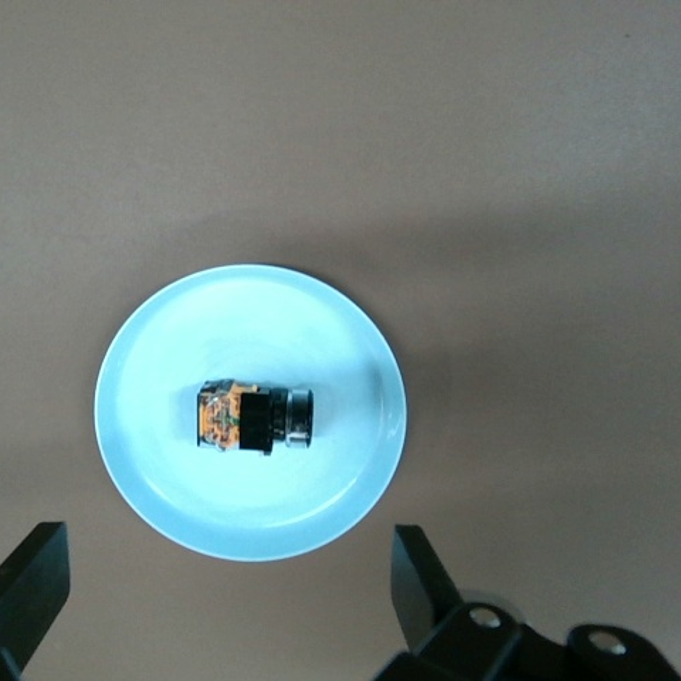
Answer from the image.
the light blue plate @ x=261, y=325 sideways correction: right: 0.9 cm
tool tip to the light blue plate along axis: 17.1 cm
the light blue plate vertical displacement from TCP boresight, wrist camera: up: 6.0 cm
